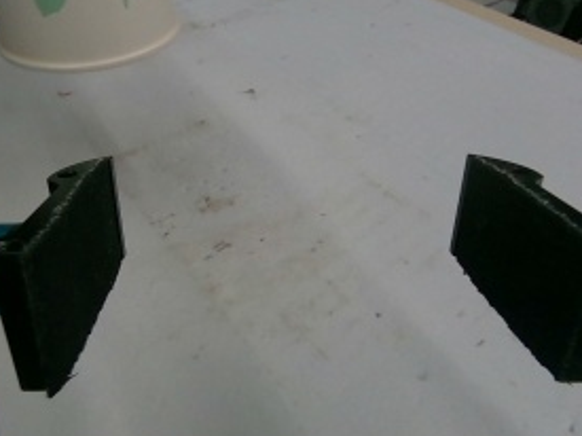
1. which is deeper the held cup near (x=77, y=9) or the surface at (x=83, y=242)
the held cup near (x=77, y=9)
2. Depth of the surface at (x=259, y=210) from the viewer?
10.0 inches
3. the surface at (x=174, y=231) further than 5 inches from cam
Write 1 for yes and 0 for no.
1
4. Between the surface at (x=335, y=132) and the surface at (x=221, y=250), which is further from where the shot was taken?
the surface at (x=335, y=132)
